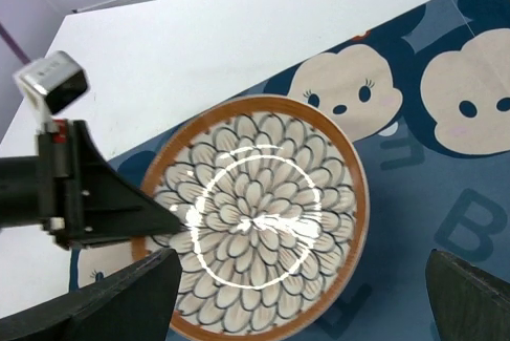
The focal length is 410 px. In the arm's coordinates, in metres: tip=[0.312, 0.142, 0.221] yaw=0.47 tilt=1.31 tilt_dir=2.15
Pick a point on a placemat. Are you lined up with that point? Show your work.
Placemat: at (493, 165)
Where the gripper would land if it went straight down: (405, 331)
Error right in the picture ≈ 0.089 m
Error up in the picture ≈ 0.134 m
Picture right, in the arm's axes = (cos(yaw), sin(yaw)) = (cos(0.47), sin(0.47)) = (0.892, 0.453)
Picture up, in the arm's axes = (-sin(yaw), cos(yaw)) = (-0.453, 0.892)
Move = error right × picture right + error up × picture up = 0.089 × (0.892, 0.453) + 0.134 × (-0.453, 0.892) = (0.019, 0.160) m
New position = tip + move = (0.312, 0.142) + (0.019, 0.160) = (0.331, 0.302) m
Length of the move = √(0.019² + 0.160²) = 0.161 m
Lined up (within 0.02 m)? 0.161 ≥ 0.02, so no
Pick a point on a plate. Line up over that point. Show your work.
Plate: at (263, 179)
Where the gripper would land if it went straight down: (405, 331)
Error right in the picture ≈ -0.098 m
Error up in the picture ≈ 0.123 m
Picture right, in the arm's axes = (cos(yaw), sin(yaw)) = (cos(0.47), sin(0.47)) = (0.892, 0.453)
Picture up, in the arm's axes = (-sin(yaw), cos(yaw)) = (-0.453, 0.892)
Move = error right × picture right + error up × picture up = -0.098 × (0.892, 0.453) + 0.123 × (-0.453, 0.892) = (-0.143, 0.065) m
New position = tip + move = (0.312, 0.142) + (-0.143, 0.065) = (0.169, 0.207) m
Length of the move = √((-0.143)² + 0.065²) = 0.157 m
Lined up before the move (within 0.02 m)? 0.157 ≥ 0.02, so no
